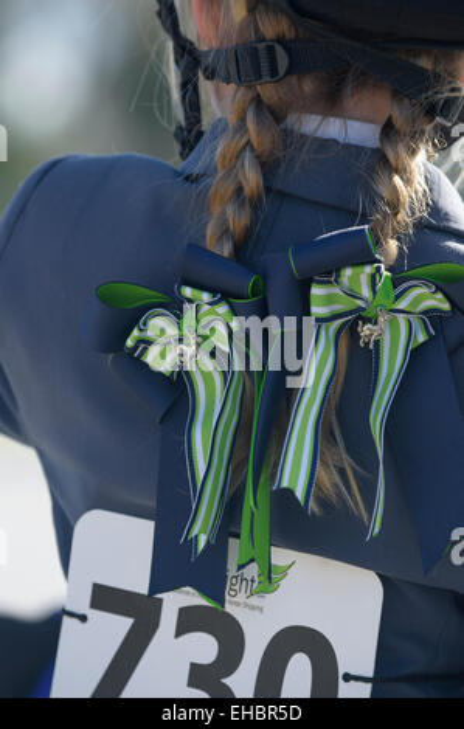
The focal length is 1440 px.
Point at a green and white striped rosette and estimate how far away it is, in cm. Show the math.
Position in the image: (387, 360)
Edges: (300, 500), (399, 276)
Apparent size = sqrt((399 - 300)^2 + (500 - 276)^2) = 245 px
Physical size ≈ 14.9 cm
Distance from the camera = focal length * physical size / apparent size = 1440 * 14.9 / 245 = 87.6 cm
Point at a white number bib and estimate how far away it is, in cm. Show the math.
Position in the image: (210, 635)
Edges: (64, 619), (374, 638)
Apparent size = sqrt((374 - 64)^2 + (638 - 619)^2) = 311 px
Physical size ≈ 20.9 cm
Distance from the camera = focal length * physical size / apparent size = 1440 * 20.9 / 311 = 96.8 cm
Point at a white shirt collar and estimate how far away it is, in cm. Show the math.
Position in the image: (335, 129)
Edges: (286, 120), (379, 137)
Apparent size = sqrt((379 - 286)^2 + (137 - 120)^2) = 95 px
Physical size ≈ 6.0 cm
Distance from the camera = focal length * physical size / apparent size = 1440 * 6.0 / 95 = 90.9 cm
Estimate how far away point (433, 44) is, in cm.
86.8
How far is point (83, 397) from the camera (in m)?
0.970
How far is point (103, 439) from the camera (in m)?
0.967
